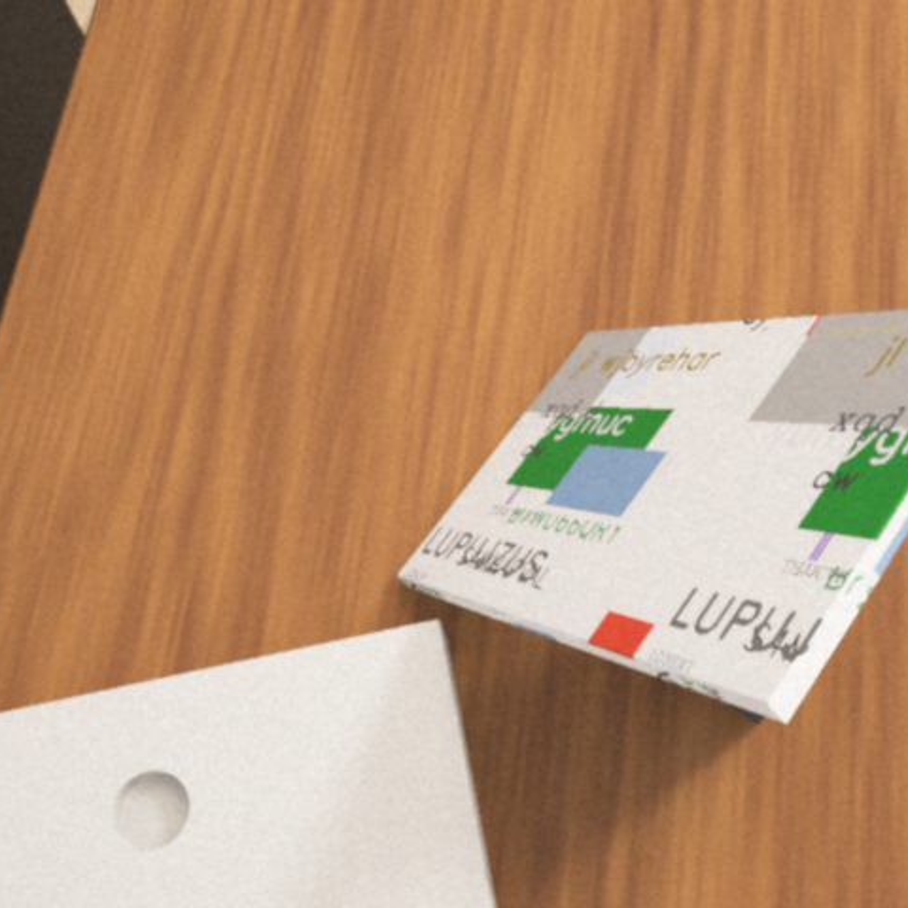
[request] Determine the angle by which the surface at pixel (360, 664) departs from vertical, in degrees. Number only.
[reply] 90
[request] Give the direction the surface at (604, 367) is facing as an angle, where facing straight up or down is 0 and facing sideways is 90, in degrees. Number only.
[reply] 52
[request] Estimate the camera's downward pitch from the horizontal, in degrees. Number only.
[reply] 68
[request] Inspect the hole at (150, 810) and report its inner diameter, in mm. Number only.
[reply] 18
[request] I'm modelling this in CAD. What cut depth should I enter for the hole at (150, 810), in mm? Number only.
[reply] 6
